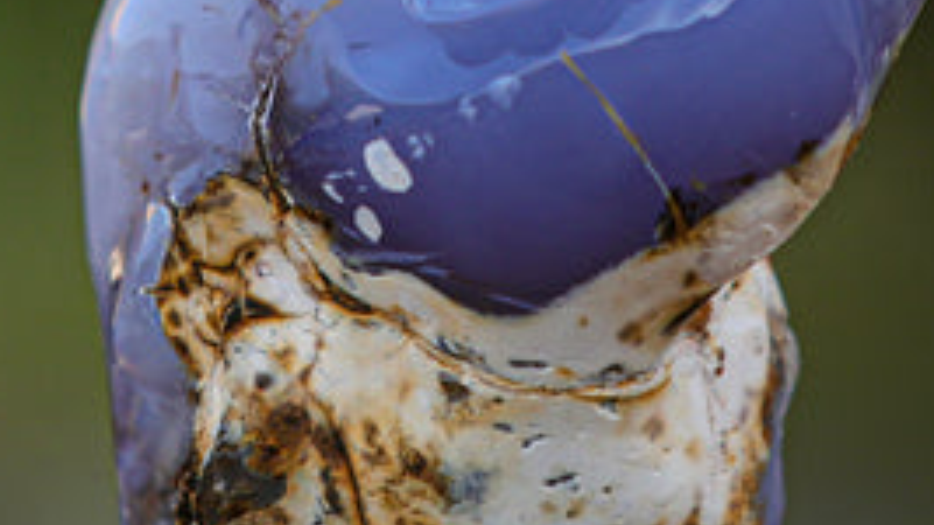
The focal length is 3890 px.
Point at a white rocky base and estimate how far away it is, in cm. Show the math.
Position in the image: (463, 400)
Endpoints: (197, 386), (778, 428)
Apparent span = sqrt((778 - 197)**2 + (428 - 386)**2) = 583 px
Actual span ~ 2.6 cm
Depth = focal length * actual span / apparent span = 3890 * 2.6 / 583 = 17.3 cm
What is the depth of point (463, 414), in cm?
17.4
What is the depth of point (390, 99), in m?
0.166
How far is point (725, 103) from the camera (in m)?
0.164
